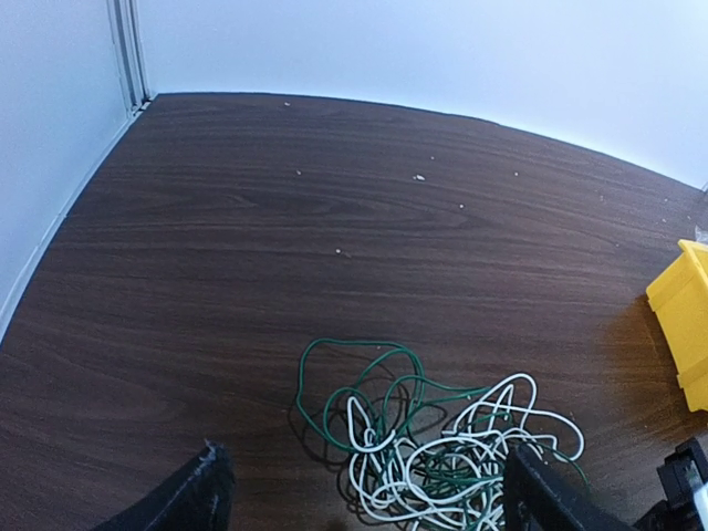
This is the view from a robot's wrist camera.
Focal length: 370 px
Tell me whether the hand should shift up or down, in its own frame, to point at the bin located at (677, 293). down
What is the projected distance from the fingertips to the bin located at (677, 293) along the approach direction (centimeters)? 19.1
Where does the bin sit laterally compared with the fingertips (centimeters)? 31.2 right
